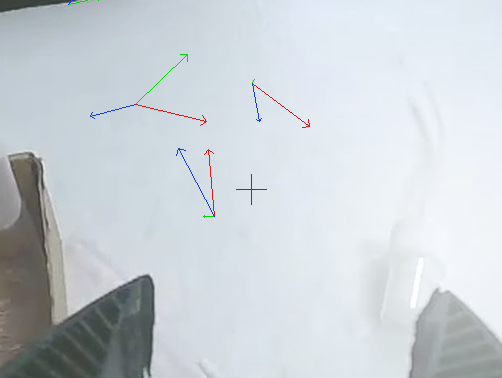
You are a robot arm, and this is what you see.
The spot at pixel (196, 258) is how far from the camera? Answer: 27.1 cm.
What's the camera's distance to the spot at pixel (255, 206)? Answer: 29.3 cm.
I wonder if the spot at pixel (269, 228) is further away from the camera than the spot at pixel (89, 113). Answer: Nope.
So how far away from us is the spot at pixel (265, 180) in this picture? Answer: 30.5 cm.
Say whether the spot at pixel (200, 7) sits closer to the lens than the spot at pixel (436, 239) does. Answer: Nope.
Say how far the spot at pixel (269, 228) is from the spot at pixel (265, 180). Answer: 3.0 cm.
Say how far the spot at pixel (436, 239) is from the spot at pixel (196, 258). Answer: 10.2 cm.
